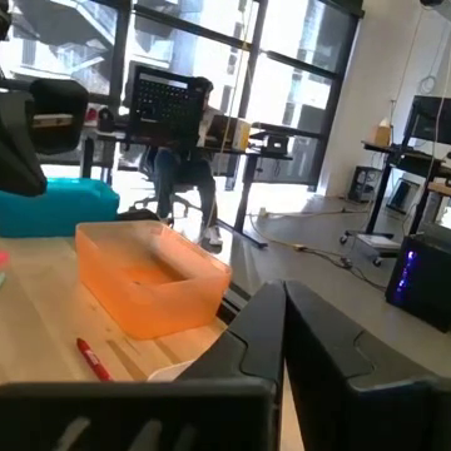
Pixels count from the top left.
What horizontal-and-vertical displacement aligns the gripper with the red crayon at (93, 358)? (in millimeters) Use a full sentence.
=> To aim the arm at the red crayon at (93, 358), jog it 156 millimeters left and 192 millimeters down.
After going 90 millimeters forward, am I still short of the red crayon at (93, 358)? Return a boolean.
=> True
